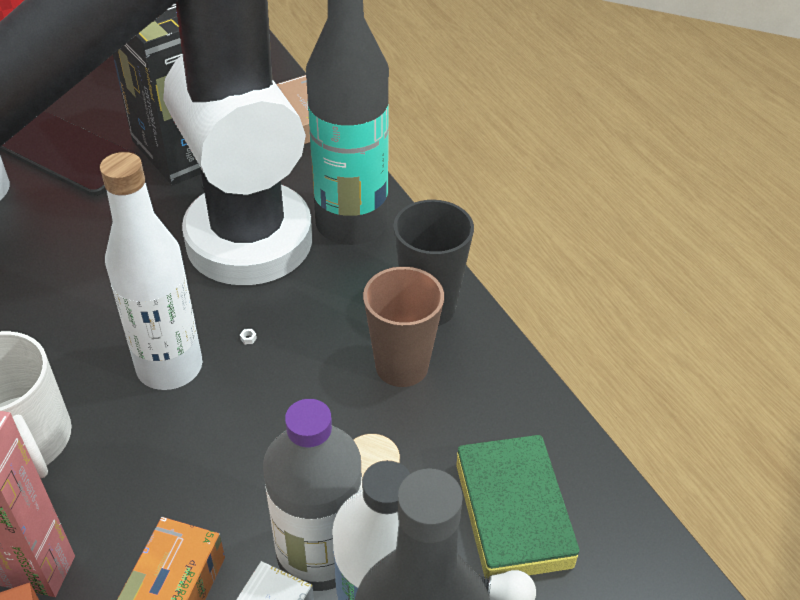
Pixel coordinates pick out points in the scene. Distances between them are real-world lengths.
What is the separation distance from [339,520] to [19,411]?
29.5 cm

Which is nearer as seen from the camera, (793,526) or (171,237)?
(171,237)

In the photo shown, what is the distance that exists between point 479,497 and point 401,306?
0.633 feet

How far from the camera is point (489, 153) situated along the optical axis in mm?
2605

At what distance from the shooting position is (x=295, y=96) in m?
1.144

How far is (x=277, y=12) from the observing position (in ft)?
10.081

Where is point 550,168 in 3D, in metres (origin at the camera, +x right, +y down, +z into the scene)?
(0.391, -0.341, 2.566)

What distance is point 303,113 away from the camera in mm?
1121

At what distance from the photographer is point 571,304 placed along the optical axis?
2.233 metres

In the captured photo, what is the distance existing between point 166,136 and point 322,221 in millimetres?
188

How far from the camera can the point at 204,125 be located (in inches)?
33.07

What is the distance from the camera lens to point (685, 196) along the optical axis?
98.29 inches

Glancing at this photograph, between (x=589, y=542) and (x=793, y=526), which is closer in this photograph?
(x=589, y=542)

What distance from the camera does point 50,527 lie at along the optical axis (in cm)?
71.6

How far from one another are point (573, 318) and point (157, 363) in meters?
1.476

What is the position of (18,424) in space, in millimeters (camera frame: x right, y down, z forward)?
(-293, 96, 760)

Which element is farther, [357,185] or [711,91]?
[711,91]

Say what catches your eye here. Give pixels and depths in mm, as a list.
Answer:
- mug (39, 404): 783 mm
- cup (399, 340): 829 mm
